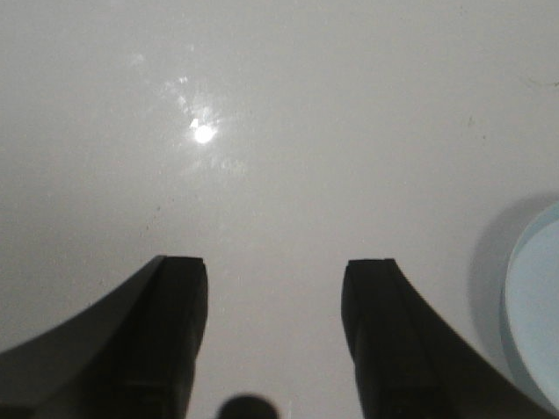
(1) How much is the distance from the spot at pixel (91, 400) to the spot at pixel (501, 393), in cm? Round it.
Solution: ~6 centimetres
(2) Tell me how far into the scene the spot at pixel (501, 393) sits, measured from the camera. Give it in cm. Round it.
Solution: ~7 centimetres
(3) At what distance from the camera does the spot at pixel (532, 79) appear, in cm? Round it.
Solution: ~38 centimetres
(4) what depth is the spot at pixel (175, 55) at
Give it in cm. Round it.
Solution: ~39 centimetres
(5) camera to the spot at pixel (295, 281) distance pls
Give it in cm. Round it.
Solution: ~33 centimetres
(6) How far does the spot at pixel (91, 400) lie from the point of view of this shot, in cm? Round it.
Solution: ~7 centimetres
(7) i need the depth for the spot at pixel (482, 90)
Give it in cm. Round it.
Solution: ~38 centimetres
